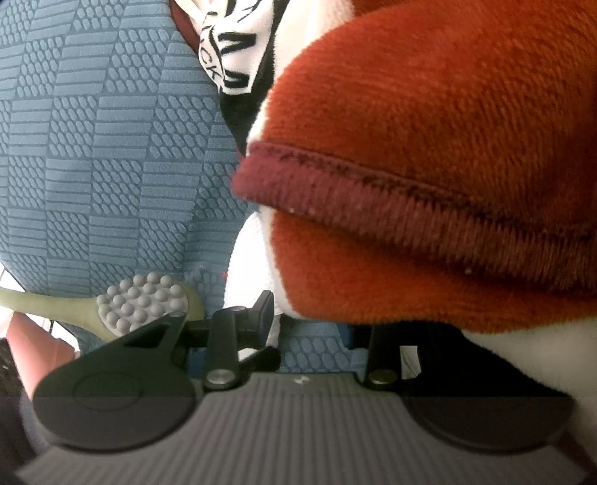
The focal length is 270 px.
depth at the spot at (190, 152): 24.0 cm.
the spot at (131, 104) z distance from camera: 19.9 cm.
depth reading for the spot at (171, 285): 23.5 cm.
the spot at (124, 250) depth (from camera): 26.2 cm.
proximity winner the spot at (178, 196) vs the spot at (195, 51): The spot at (195, 51).
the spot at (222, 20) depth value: 14.3 cm.
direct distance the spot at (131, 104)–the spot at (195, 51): 7.6 cm.
